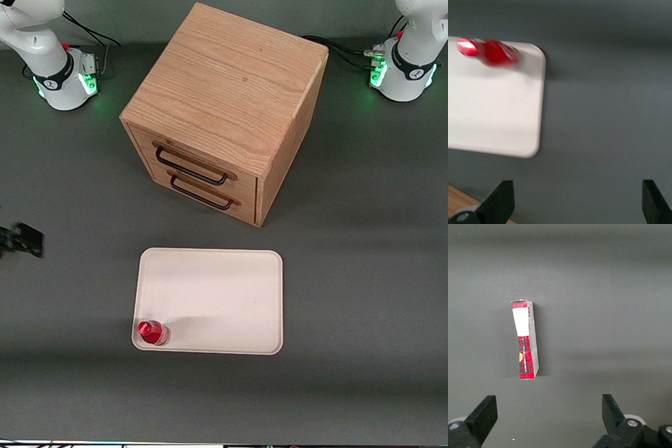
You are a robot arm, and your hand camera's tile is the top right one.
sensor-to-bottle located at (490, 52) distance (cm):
38
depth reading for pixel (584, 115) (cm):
52
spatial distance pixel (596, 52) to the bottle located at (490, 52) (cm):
23
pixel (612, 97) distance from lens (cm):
50
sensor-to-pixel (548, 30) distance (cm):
51
